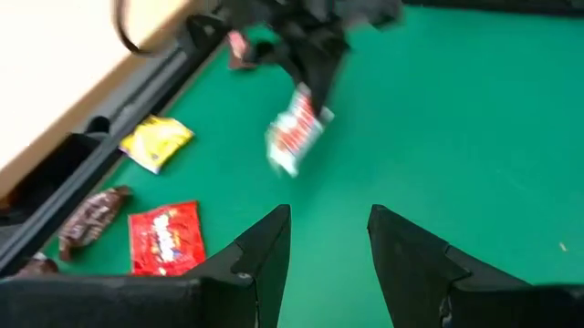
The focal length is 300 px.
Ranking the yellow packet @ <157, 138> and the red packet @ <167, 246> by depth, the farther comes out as the yellow packet.
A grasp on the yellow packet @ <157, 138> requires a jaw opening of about 7.1 centimetres.
